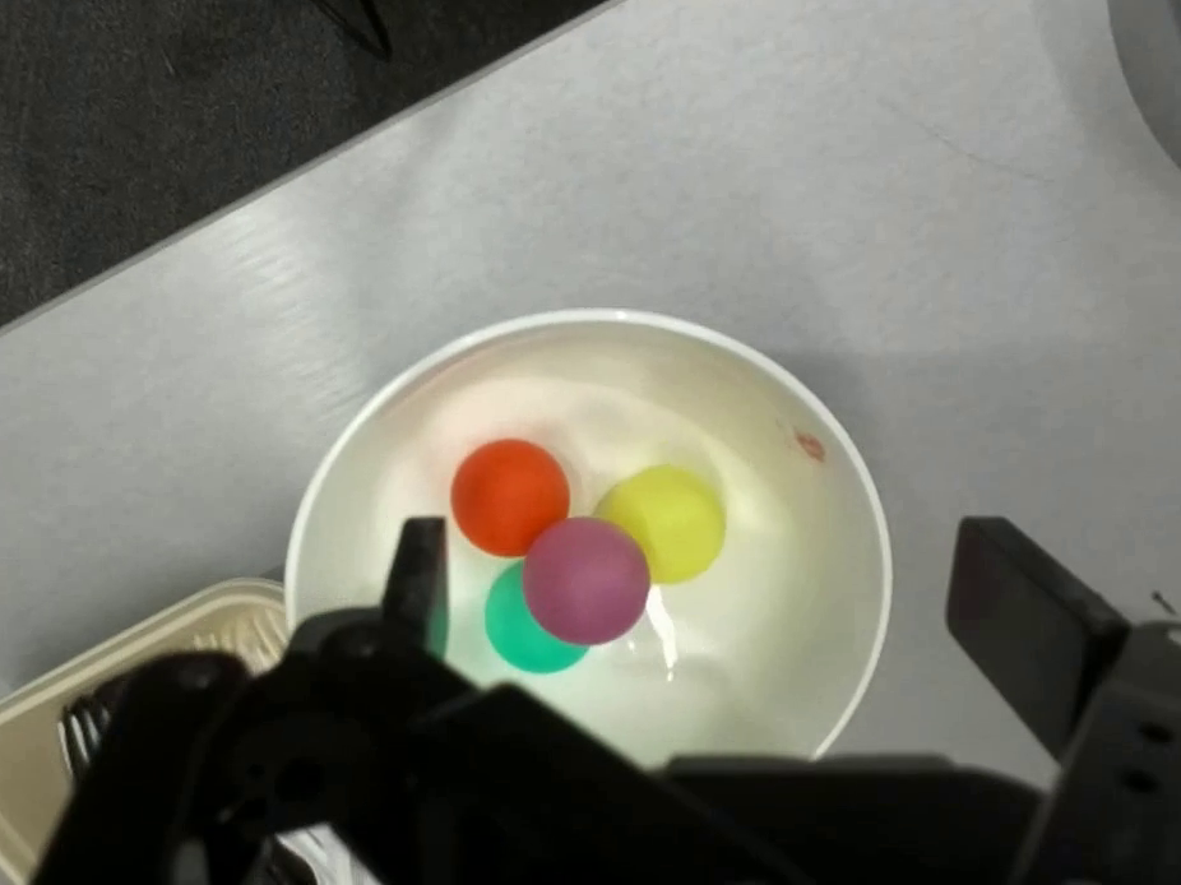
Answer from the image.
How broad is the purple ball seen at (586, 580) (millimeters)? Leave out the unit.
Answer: 41
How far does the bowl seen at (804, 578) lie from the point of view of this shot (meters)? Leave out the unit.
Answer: 0.310
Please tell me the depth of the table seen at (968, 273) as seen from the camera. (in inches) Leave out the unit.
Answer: 12.8
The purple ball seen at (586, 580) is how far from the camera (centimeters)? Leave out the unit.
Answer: 29.0
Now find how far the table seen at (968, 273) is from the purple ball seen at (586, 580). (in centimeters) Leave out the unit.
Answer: 17.2
